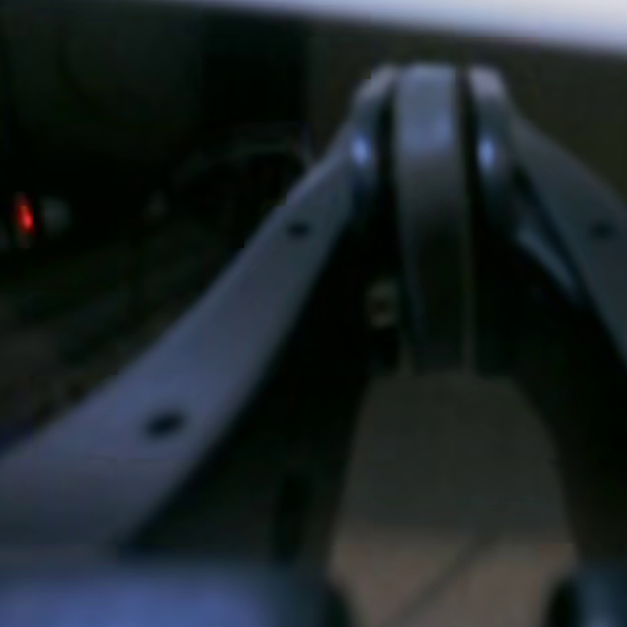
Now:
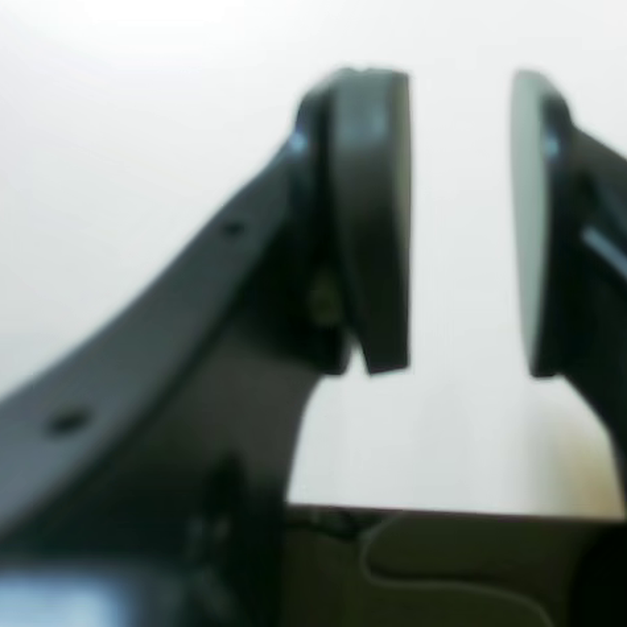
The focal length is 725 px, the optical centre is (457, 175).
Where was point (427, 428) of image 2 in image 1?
out of view
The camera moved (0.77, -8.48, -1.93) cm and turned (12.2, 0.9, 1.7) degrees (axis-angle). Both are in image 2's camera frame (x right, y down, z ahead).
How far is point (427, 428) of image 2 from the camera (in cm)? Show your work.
Same point in image 1: out of view, so can't triangulate
Estimated depth ≈ 17.3 cm
